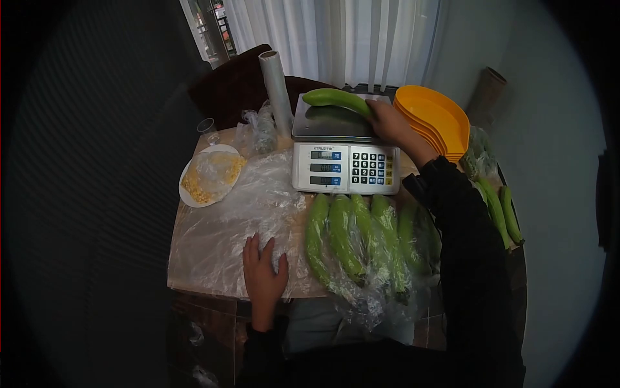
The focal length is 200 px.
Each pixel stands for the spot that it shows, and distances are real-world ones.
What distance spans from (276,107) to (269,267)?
17.03 inches

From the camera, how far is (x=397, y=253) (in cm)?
40.0

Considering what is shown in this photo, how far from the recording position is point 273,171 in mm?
567

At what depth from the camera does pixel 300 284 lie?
434mm

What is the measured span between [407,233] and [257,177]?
434 millimetres

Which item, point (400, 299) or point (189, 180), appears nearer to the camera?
point (400, 299)

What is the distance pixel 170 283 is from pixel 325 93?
2.262ft

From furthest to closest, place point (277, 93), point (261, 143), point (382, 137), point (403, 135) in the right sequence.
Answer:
point (261, 143) > point (277, 93) > point (382, 137) > point (403, 135)

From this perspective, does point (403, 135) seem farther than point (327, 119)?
No

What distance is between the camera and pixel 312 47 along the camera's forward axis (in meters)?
1.462

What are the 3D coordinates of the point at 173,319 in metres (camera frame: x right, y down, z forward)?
(-0.998, 0.871, 1.003)

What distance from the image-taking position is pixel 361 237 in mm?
440

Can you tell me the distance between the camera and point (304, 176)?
1.659 feet

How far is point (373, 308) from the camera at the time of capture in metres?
0.364

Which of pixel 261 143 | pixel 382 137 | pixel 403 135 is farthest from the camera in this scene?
pixel 261 143

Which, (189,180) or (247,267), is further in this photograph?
(189,180)

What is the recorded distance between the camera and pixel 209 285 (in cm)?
44.0

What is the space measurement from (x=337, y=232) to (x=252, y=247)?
205 millimetres

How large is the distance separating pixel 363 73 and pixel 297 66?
2.214 ft

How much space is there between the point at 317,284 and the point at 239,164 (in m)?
0.410

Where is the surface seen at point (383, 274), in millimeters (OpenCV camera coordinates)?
(154, 153, 372)

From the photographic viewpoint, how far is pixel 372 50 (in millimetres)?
1397

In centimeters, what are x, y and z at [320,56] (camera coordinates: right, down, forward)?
(10.5, -137.4, 153.0)
